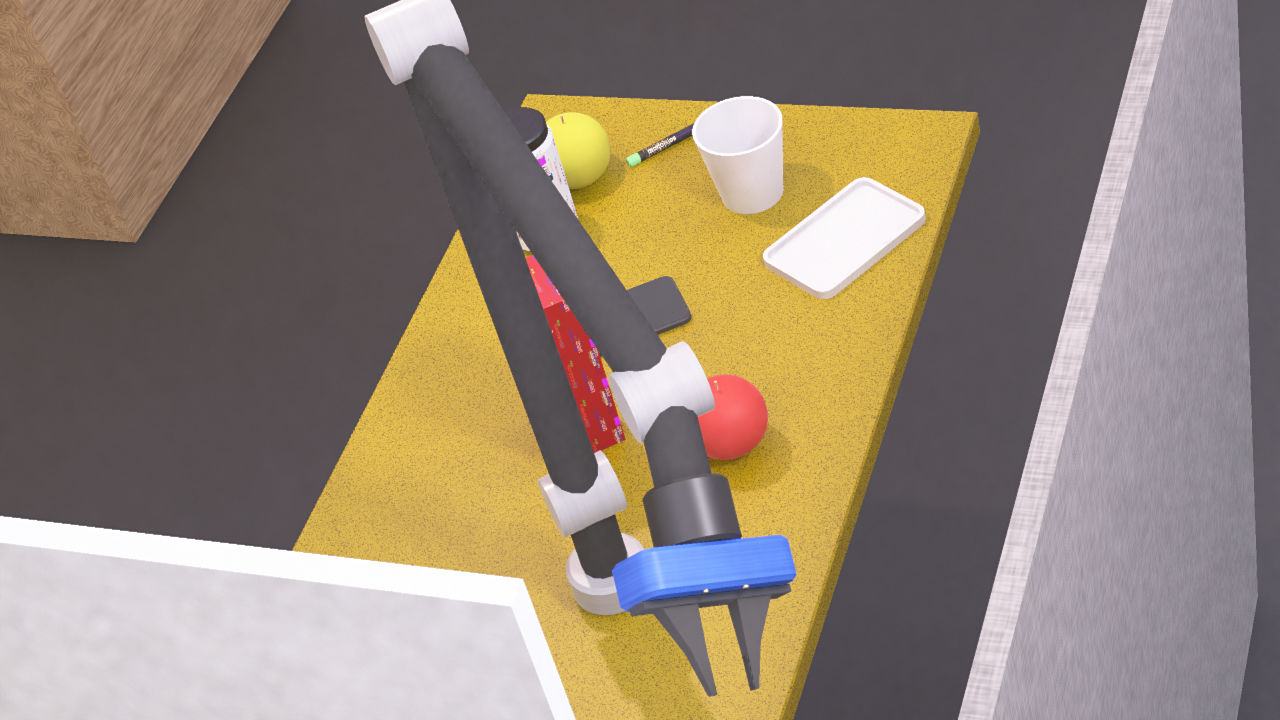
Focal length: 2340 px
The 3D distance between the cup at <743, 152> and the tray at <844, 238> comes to 0.4 feet.
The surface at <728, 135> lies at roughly 7.8 feet from the camera.
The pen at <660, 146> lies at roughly 8.0 feet from the camera.
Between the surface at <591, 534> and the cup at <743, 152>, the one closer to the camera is the surface at <591, 534>.
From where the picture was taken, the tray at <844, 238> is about 7.5 feet away.
